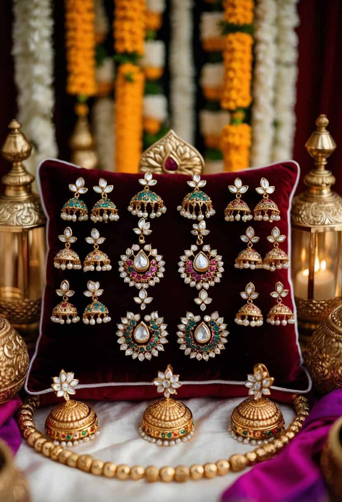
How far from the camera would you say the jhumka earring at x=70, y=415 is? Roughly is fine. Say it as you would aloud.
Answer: seventy-nine centimetres
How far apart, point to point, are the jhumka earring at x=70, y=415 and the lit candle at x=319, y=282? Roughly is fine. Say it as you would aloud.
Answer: thirty-one centimetres
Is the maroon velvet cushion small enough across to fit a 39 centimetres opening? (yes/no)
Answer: yes
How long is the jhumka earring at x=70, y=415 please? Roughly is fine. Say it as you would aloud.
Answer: seven centimetres
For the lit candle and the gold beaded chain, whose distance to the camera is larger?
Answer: the lit candle
